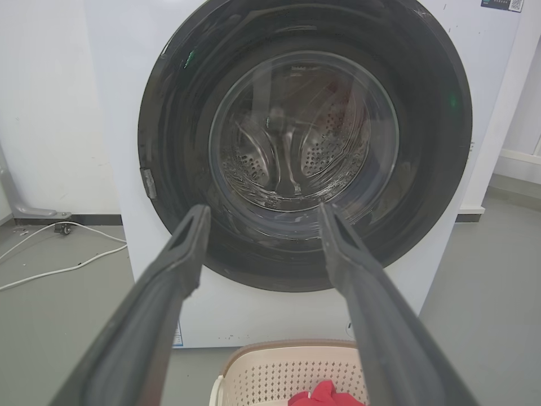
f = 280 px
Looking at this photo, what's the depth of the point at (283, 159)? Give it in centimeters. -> 49.6 centimeters
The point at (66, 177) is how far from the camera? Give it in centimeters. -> 104.1 centimeters
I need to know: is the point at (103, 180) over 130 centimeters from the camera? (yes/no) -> no
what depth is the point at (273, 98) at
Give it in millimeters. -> 429 millimeters
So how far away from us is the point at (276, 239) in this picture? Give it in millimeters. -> 512 millimeters
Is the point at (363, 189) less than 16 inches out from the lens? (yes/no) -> no
